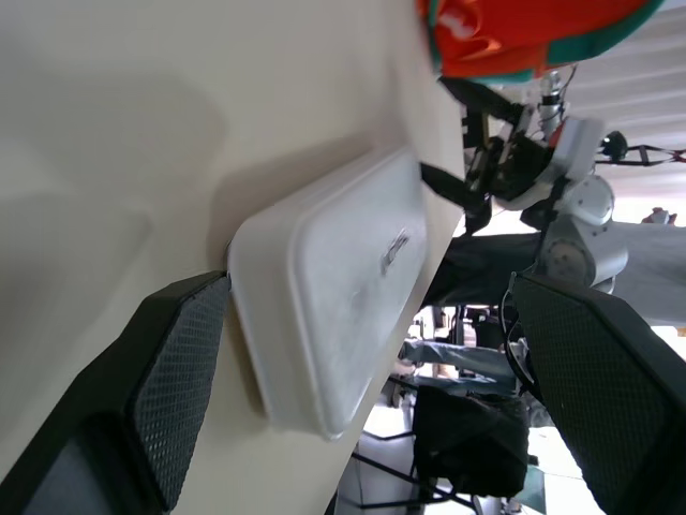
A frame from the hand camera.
(1) I'd like the distance from the camera to the spot at pixel 635,437. Use a full sentence.
Solution: The spot at pixel 635,437 has a depth from the camera of 6.1 centimetres.
(2) Please report the distance between the lens and the spot at pixel 386,279. Use a full sentence.
Solution: From the viewpoint of this photo, the spot at pixel 386,279 is 21.0 centimetres away.
(3) Of the spot at pixel 309,307 and the spot at pixel 44,355, which sits deeper in the scene? Use a full sentence.
Solution: As for the spot at pixel 309,307 and the spot at pixel 44,355, the farther away is the spot at pixel 309,307.
(4) Tell which is farther away: the spot at pixel 584,155 or the spot at pixel 319,287. Use a full sentence.
Solution: Of the spot at pixel 584,155 and the spot at pixel 319,287, the one farther from the camera is the spot at pixel 584,155.
